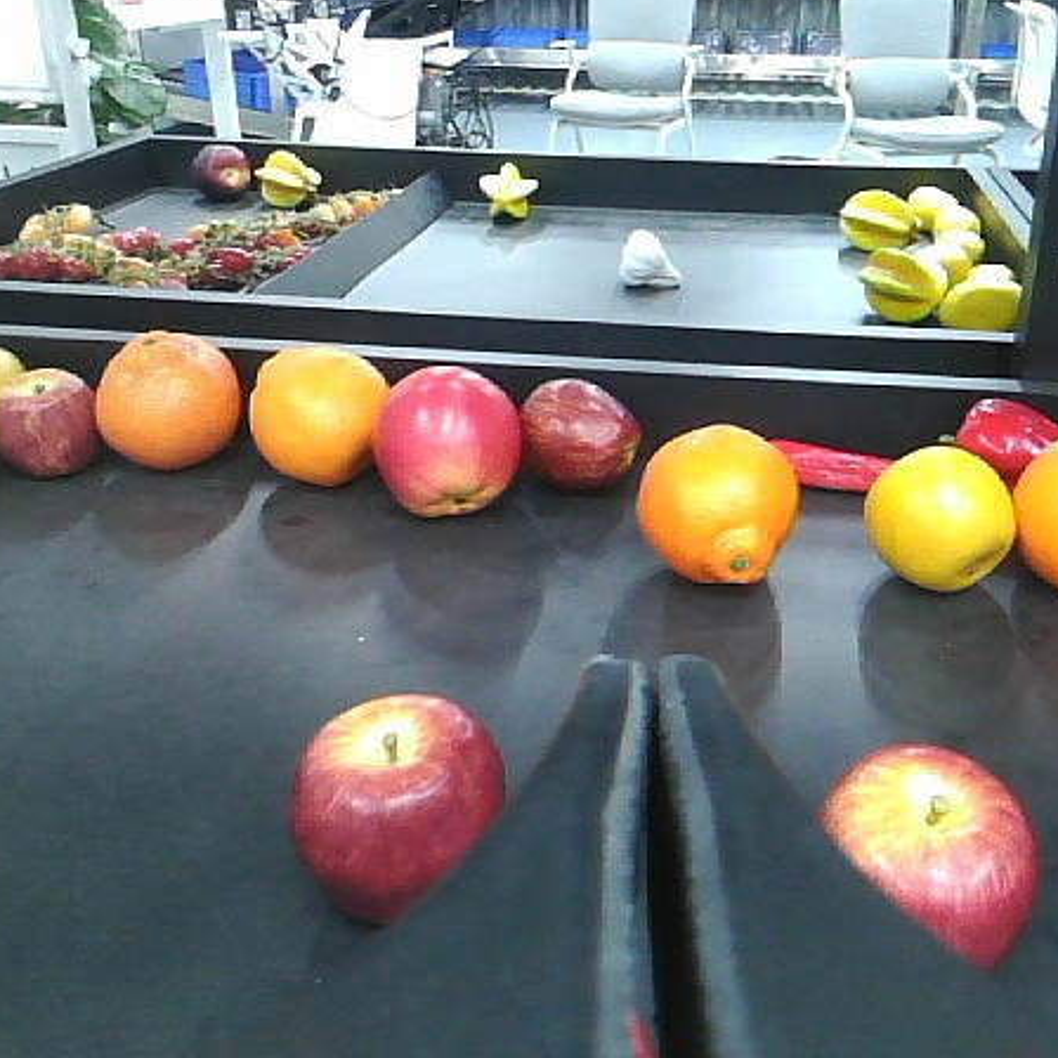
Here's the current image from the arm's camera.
Is the orange fruit at column 719, row 492 more than 5.9 in in width?
[A] No [B] Yes
Answer: A
